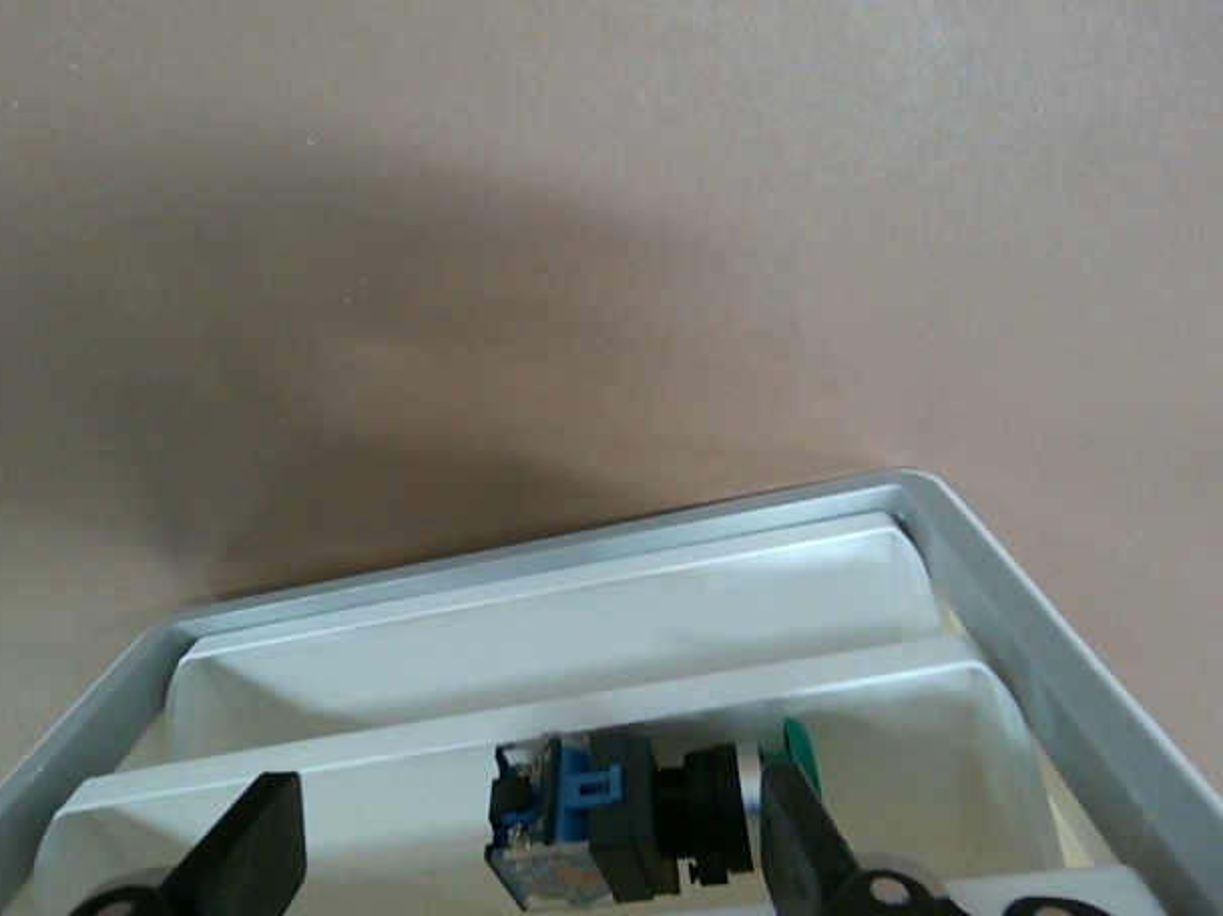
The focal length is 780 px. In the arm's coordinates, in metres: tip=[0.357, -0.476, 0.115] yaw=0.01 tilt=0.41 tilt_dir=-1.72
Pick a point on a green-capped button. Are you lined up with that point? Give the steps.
Green-capped button: pixel (631, 820)
Going straight down, the gripper lands at: (537, 785)
Error right in the picture ~ 0.020 m
Error up in the picture ~ -0.011 m
Picture right, in the arm's axes = (cos(yaw), sin(yaw)) = (cos(0.01), sin(0.01)) = (1.000, 0.010)
Picture up, in the arm's axes = (-sin(yaw), cos(yaw)) = (-0.010, 1.000)
Move = error right * picture right + error up * picture up = 0.020 * (1.000, 0.010) + (-0.011) * (-0.010, 1.000) = (0.020, -0.011) m
New position = tip + move = (0.357, -0.476) + (0.020, -0.011) = (0.377, -0.487) m
Length of the move = sqrt(0.020**2 + (-0.011)**2) = 0.023 m
Lined up (within 0.02 m)? 0.023 >= 0.02, so no
